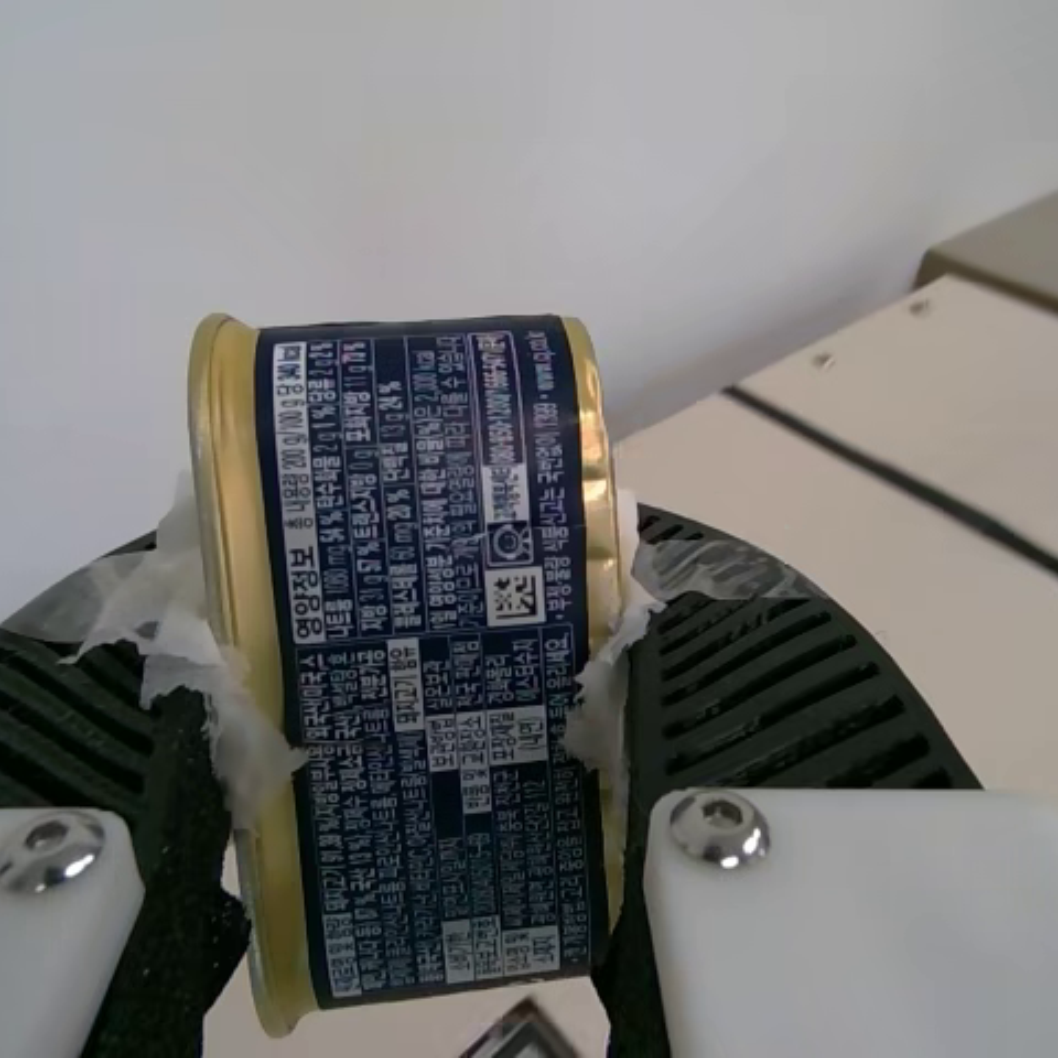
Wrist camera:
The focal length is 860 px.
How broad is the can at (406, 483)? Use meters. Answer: I'd say 0.041 metres.
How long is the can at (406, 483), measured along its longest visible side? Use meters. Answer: 0.082 metres.
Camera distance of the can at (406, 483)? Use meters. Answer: Around 0.098 metres.
